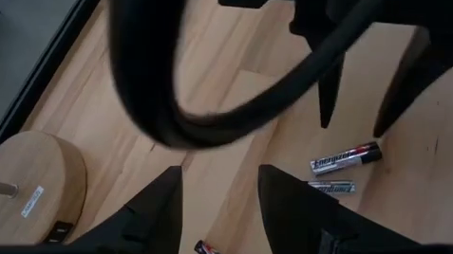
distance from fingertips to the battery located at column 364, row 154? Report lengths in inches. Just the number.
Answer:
6.6
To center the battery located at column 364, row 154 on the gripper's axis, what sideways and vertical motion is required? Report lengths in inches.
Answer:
4.7 right / 1.6 down
